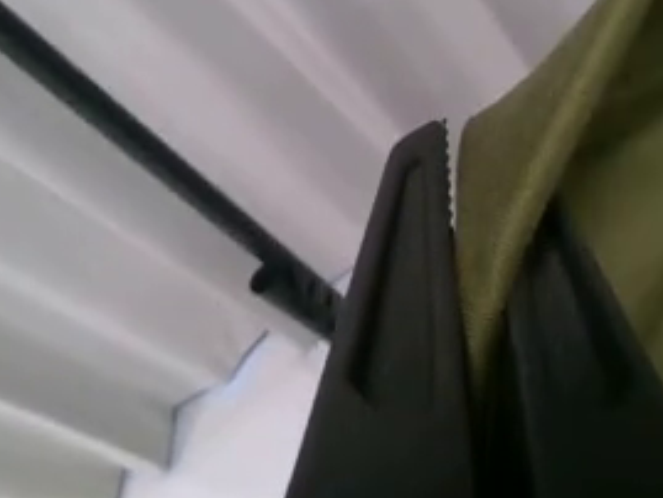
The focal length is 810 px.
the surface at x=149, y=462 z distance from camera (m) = 1.53
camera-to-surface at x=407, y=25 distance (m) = 1.21
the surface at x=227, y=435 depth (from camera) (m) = 1.53
